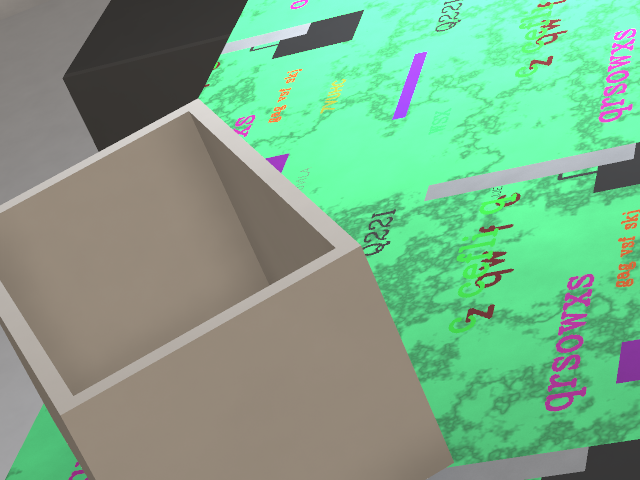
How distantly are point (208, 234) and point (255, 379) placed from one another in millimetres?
297

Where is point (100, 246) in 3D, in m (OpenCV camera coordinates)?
(-0.157, 0.005, 1.412)

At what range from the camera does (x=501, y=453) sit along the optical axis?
48.30 inches

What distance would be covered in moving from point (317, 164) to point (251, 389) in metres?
0.50

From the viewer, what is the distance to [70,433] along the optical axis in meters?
1.13

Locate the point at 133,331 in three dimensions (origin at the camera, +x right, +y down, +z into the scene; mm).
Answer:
(-137, 67, 1446)

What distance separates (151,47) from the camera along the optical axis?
306.0cm

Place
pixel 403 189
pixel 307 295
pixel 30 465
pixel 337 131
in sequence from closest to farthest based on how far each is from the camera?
1. pixel 307 295
2. pixel 30 465
3. pixel 403 189
4. pixel 337 131

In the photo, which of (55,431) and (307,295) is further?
(55,431)

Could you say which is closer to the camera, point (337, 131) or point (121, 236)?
point (121, 236)

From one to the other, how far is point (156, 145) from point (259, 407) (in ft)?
0.97

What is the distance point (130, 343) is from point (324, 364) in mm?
309

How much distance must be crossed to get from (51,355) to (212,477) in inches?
11.51

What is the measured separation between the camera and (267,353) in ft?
3.80

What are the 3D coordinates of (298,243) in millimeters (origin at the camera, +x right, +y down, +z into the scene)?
(-14, 2, 1270)

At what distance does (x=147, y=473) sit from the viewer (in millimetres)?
1155

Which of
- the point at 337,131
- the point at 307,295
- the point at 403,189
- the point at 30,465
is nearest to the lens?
the point at 307,295

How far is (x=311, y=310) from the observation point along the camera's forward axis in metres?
1.16

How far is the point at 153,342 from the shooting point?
4.777 feet

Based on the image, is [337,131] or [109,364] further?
[337,131]

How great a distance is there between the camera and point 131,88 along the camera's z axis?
3.08m

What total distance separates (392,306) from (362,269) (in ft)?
0.84

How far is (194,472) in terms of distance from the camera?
3.830ft
